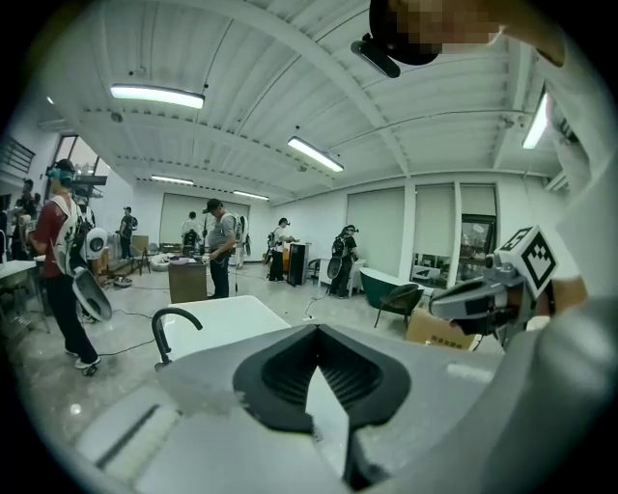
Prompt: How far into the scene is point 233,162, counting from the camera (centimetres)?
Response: Approx. 282.8 centimetres

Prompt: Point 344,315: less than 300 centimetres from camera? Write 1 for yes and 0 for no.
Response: 1

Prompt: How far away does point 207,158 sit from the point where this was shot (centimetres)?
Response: Approx. 253.3 centimetres

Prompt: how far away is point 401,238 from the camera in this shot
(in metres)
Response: Approx. 2.762 metres

